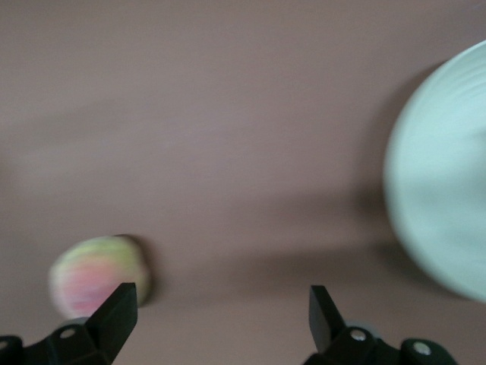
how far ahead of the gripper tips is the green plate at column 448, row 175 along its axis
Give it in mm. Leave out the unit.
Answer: 104
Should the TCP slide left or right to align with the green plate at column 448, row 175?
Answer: right
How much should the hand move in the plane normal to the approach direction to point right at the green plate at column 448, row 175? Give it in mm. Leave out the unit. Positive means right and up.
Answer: (195, 55)
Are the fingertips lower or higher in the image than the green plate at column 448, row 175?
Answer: lower
